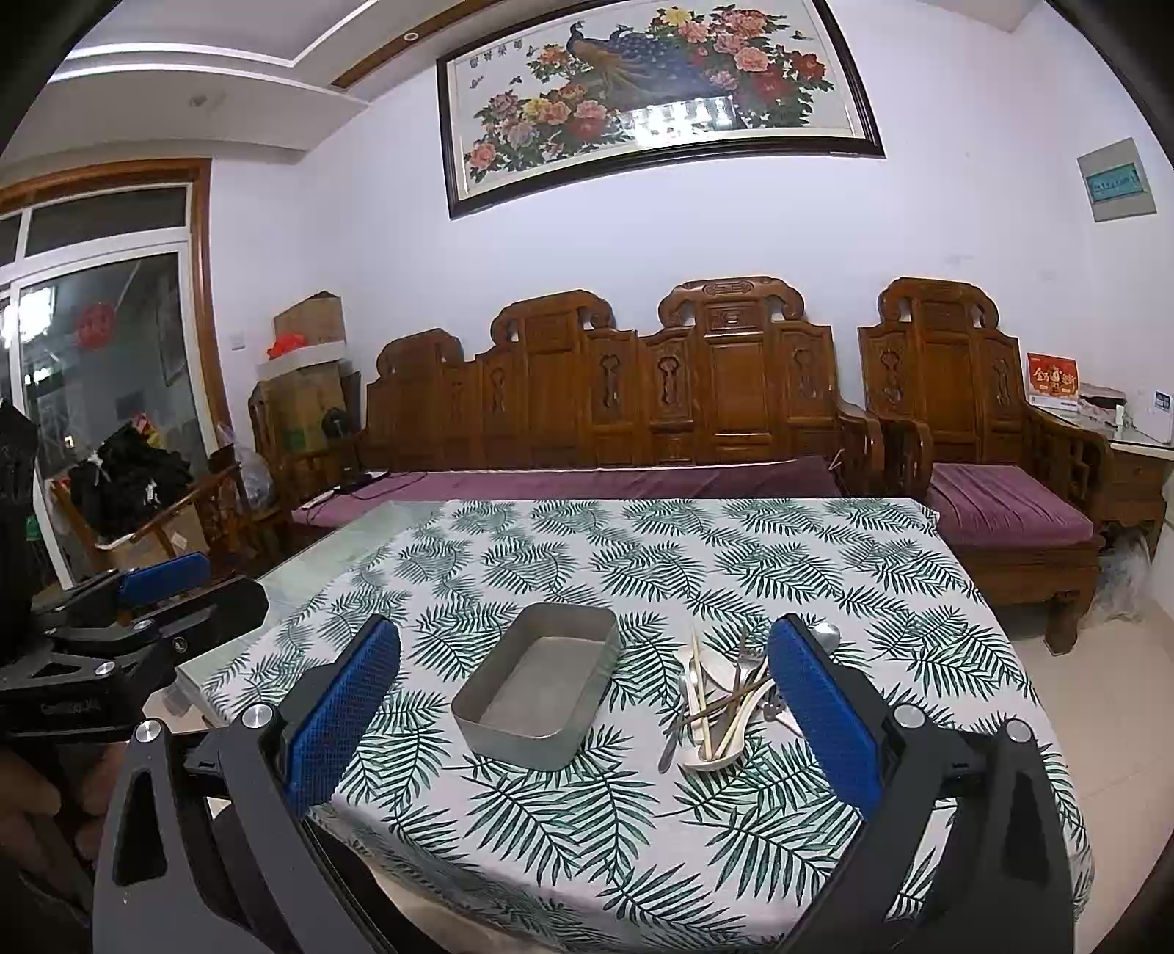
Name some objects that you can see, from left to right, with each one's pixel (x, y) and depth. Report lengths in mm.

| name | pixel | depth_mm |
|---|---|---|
| clear plastic bag | [257, 478] | 1712 |
| cardboard box | [296, 402] | 1819 |
| cardboard box | [319, 318] | 1969 |
| rectangular metal tray | [531, 702] | 460 |
| purple seat cushion | [806, 476] | 1272 |

